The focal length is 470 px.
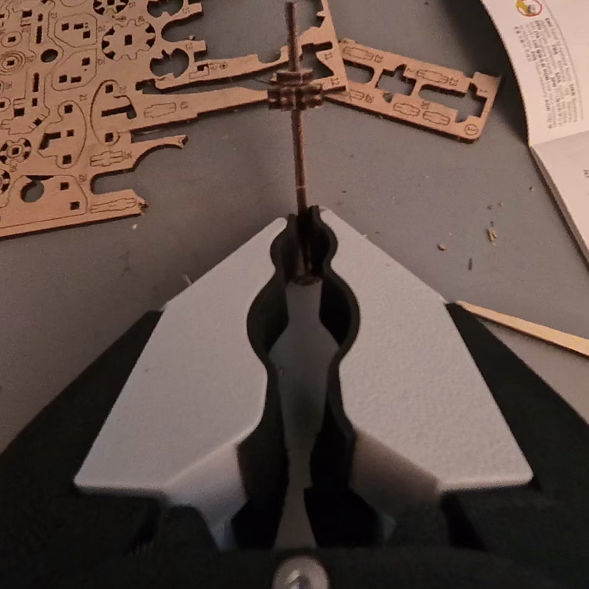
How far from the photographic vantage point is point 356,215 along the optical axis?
0.538 feet

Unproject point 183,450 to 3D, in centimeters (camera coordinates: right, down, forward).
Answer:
(-1.6, 2.2, 7.1)

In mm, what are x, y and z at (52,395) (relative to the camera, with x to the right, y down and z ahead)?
(-77, 31, 157)

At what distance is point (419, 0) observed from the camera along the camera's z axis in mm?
189

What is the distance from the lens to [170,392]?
80 mm

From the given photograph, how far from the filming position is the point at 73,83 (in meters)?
0.189

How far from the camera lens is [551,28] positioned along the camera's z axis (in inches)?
6.26

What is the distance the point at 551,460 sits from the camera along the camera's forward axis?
0.068 metres

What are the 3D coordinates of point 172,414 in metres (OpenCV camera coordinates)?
(-0.019, 0.018, 0.076)

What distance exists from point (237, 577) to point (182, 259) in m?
0.125

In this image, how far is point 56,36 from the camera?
0.649 ft

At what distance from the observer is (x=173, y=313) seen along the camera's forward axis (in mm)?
96

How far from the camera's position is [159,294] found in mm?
163
